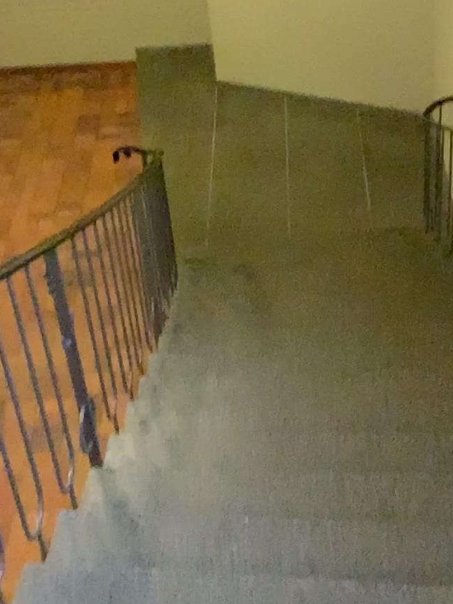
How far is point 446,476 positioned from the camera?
3.44 meters

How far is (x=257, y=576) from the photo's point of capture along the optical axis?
2849 mm

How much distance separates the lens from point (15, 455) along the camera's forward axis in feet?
9.41

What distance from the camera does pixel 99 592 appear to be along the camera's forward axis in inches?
110

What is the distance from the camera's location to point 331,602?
270cm

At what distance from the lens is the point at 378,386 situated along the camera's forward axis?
14.2 feet

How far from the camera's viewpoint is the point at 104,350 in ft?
13.4

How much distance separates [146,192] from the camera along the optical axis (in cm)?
494

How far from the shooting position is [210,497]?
3.35 meters
